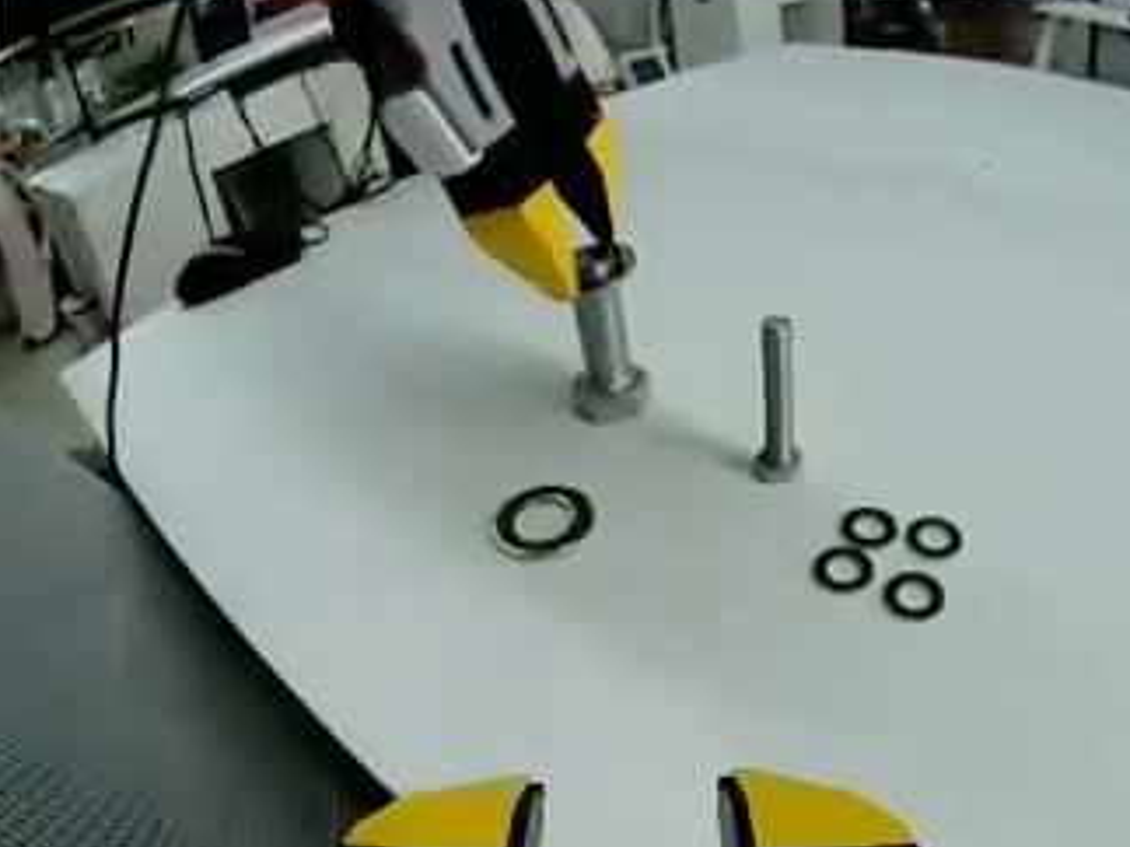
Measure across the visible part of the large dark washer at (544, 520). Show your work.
Real size ≈ 3.7 cm
Edges: (495, 537), (594, 504)
Size in the image = sqrt((594 - 495)^2 + (537 - 504)^2) = 104 px
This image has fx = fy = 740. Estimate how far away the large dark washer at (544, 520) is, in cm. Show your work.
Depth = focal length * real size / size in the image = 740 * 3.7 / 104 = 26.3 cm
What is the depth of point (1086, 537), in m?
0.206
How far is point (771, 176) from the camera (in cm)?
51.5
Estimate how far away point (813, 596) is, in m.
0.212
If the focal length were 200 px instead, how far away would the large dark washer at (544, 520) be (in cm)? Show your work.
Depth = focal length * real size / size in the image = 200 * 3.7 / 104 = 7.1 cm
